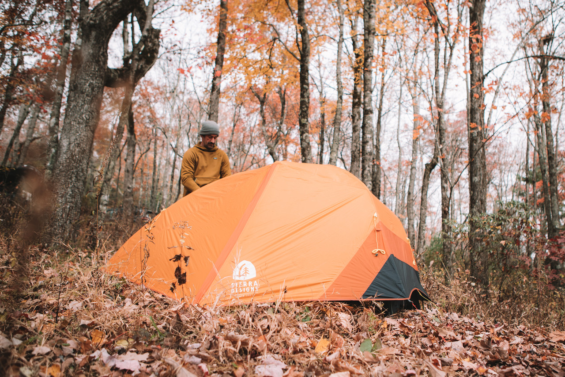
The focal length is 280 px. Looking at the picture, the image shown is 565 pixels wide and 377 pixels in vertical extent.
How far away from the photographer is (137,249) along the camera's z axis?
3.46 meters

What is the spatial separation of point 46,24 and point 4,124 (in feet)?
46.0

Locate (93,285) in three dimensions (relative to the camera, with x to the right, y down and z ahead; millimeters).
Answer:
(-1781, 914, 2662)

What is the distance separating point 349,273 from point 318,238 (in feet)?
1.55

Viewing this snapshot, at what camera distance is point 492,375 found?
1981 mm

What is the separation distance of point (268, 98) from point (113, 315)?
17259 mm

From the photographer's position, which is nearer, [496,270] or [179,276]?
[179,276]

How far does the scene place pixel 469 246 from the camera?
5.33 metres

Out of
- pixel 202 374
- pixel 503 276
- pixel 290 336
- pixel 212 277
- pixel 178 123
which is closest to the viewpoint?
pixel 202 374

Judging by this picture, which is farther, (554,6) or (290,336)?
(554,6)

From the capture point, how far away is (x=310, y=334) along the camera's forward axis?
224 cm

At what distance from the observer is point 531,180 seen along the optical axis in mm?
16141

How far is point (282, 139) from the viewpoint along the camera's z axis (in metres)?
18.4

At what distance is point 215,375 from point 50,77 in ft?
32.9

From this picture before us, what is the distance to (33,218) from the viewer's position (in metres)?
1.48

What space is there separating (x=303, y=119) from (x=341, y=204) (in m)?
4.53

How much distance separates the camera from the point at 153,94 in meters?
17.9

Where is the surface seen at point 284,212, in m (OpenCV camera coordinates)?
(0.03, 0.27, 3.14)

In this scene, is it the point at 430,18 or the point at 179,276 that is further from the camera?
the point at 430,18

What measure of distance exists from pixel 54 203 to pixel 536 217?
34.3 feet

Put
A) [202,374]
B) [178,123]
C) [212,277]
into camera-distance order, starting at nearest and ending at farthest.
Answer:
1. [202,374]
2. [212,277]
3. [178,123]

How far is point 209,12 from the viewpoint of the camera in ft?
28.9

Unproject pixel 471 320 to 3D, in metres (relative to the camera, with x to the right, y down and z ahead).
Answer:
(2.24, 1.56, 3.35)
